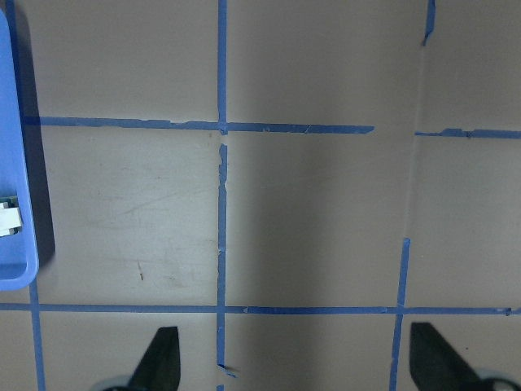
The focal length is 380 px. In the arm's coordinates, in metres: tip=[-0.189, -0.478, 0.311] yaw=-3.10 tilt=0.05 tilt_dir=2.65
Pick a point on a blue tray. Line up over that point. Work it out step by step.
Blue tray: pixel (19, 252)
Where the gripper would land: (262, 207)
Error right in the picture: about -0.306 m
Error up in the picture: about -0.047 m
Picture right, in the arm's axes = (cos(yaw), sin(yaw)) = (cos(-3.10), sin(-3.10)) = (-0.999, -0.042)
Picture up, in the arm's axes = (-sin(yaw), cos(yaw)) = (0.042, -0.999)
Move = error right * picture right + error up * picture up = -0.306 * (-0.999, -0.042) + (-0.047) * (0.042, -0.999) = (0.304, 0.060) m
New position = tip + move = (-0.189, -0.478) + (0.304, 0.060) = (0.115, -0.418) m
Length of the move = sqrt(0.304^2 + 0.060^2) = 0.310 m
Lined up to begin with (within 0.02 m)? 0.310 >= 0.02, so no
